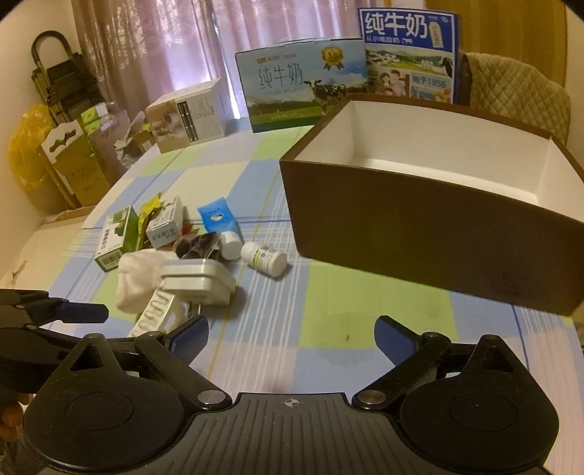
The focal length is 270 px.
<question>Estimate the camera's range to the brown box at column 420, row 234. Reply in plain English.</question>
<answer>21.8 centimetres from the camera.</answer>
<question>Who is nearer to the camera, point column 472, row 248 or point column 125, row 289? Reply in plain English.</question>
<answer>Point column 472, row 248 is closer to the camera.</answer>
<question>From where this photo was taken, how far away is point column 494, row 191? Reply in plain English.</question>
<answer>About 34.1 centimetres from the camera.</answer>
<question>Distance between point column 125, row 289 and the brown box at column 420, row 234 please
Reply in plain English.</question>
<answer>It comes to 29.6 centimetres.</answer>
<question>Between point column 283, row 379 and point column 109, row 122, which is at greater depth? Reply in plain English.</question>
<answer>Point column 109, row 122, it's more distant.</answer>
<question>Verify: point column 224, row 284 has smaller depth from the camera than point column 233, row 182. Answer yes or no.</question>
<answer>yes</answer>
